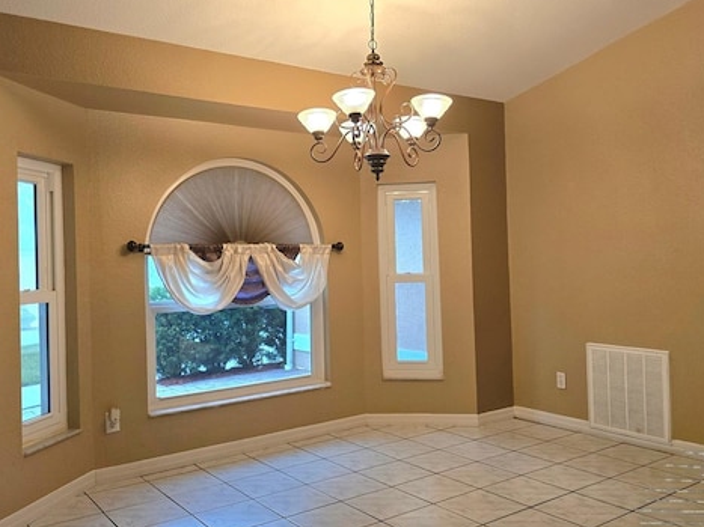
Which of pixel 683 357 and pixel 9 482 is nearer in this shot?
pixel 9 482

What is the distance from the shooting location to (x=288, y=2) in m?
3.19

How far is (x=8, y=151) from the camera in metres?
3.03

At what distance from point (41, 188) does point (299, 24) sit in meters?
1.73

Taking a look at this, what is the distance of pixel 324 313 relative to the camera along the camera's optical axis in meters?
4.60

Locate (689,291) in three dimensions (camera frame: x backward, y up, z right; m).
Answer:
(-3.86, -0.17, 2.11)

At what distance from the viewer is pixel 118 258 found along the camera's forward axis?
3.71 meters

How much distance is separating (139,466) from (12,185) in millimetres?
1837

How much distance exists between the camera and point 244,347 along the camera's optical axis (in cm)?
439

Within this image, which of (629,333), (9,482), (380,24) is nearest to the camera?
(9,482)

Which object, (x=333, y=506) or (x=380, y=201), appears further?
(x=380, y=201)

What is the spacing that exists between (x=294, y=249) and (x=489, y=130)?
1.83m

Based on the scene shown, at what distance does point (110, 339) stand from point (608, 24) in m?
3.71

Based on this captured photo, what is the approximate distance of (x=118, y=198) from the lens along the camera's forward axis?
3.71 m

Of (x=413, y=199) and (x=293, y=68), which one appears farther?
(x=413, y=199)

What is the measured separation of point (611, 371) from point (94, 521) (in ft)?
11.2

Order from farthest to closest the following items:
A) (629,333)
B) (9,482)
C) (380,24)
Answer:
(629,333)
(380,24)
(9,482)

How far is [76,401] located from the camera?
3.51 m

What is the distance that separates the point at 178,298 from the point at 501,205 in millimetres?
2631

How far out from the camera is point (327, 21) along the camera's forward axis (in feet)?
11.2

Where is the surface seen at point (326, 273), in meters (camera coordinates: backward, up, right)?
(-4.51, -0.07, -0.19)

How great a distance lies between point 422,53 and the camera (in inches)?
155

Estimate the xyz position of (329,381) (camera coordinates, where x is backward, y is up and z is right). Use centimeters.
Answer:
(-461, -90, -17)
